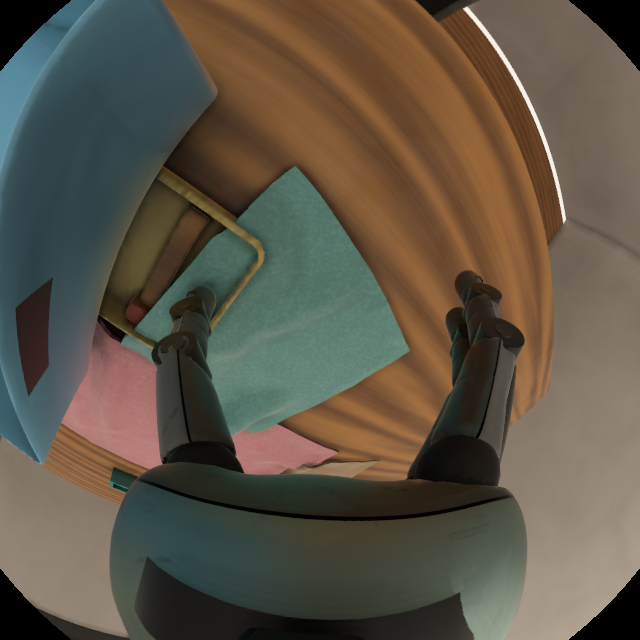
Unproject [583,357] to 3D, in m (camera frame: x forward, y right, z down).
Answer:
(0.735, 1.396, 0.199)

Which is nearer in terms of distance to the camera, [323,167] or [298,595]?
[298,595]

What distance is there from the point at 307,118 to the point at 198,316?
0.436 feet

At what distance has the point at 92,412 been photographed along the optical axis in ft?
0.667

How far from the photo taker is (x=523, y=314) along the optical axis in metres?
0.263

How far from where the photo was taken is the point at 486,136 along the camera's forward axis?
0.130 m

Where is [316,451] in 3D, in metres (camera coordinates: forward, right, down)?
(0.318, -0.005, 0.190)

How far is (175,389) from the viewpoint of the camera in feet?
0.203

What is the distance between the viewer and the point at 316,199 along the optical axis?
0.142 meters

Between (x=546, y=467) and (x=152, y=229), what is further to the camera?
(x=546, y=467)

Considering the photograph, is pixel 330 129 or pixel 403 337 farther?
pixel 403 337

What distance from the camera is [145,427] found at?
232 millimetres

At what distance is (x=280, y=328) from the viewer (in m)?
0.182

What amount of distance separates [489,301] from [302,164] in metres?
0.130

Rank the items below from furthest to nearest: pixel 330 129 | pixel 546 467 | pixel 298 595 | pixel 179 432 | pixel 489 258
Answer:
1. pixel 546 467
2. pixel 489 258
3. pixel 330 129
4. pixel 179 432
5. pixel 298 595

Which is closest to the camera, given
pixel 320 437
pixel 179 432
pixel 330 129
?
pixel 179 432

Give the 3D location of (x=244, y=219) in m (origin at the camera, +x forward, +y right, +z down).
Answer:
(0.126, -0.043, -0.057)

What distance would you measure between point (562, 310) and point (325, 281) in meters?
1.619

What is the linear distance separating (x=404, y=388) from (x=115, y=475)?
54.0 centimetres

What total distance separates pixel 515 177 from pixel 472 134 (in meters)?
0.071

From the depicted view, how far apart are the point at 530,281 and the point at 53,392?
1.526ft

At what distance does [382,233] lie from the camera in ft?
0.552

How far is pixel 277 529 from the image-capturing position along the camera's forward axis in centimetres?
2.3
